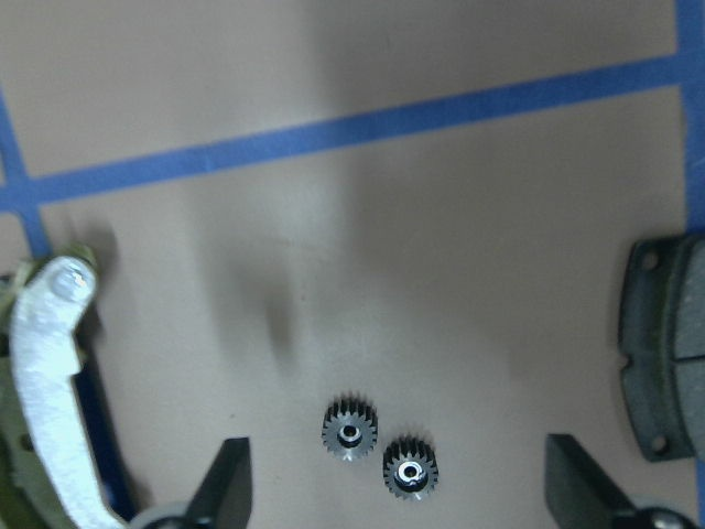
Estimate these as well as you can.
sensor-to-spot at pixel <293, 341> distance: 21.1 centimetres
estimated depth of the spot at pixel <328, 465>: 22.3 centimetres
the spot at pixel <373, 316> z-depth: 20.7 centimetres
